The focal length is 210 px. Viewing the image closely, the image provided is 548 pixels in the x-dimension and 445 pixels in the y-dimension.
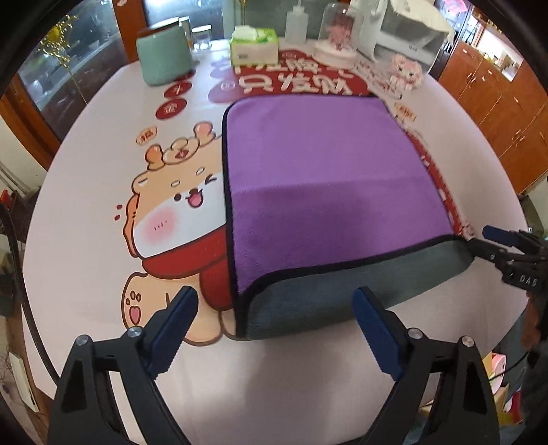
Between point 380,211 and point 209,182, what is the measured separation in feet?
0.64

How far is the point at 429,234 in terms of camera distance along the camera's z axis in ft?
0.68

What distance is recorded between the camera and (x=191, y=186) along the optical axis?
0.22m

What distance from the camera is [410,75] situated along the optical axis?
325 mm

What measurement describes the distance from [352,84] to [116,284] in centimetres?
51.6

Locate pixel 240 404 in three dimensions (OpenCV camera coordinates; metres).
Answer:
(-0.029, 0.156, 0.142)

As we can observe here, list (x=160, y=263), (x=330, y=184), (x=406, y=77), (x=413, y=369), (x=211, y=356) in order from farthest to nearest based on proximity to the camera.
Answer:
(x=406, y=77), (x=330, y=184), (x=160, y=263), (x=211, y=356), (x=413, y=369)

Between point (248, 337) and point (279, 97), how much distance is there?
326 millimetres

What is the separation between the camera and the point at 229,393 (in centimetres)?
14.5

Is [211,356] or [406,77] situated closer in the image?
[211,356]

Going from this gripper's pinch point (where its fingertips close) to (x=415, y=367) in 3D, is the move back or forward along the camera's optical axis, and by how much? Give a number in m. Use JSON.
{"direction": "back", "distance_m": 0.082}

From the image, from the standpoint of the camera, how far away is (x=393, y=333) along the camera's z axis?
0.07 meters

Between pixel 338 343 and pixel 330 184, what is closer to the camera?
pixel 338 343

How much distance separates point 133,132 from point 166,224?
19.7cm

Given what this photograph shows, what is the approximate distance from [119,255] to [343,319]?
0.23 metres

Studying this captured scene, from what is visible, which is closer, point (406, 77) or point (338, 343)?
point (338, 343)

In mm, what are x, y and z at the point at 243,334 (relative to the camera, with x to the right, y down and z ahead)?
(-22, 80, 149)

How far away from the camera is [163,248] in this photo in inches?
7.57

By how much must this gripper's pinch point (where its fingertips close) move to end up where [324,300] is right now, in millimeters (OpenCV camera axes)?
(43, 21, 33)

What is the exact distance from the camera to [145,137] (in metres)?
0.25

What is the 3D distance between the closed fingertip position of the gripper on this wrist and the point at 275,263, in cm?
5.8

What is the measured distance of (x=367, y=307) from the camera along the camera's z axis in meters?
0.09

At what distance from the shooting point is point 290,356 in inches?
6.37

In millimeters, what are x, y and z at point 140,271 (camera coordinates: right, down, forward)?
(-134, 40, 182)

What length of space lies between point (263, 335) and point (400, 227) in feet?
0.60

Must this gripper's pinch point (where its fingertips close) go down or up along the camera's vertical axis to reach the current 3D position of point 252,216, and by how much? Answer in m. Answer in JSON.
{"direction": "up", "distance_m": 0.050}

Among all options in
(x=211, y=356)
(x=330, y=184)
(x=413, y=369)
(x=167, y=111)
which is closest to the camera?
(x=413, y=369)
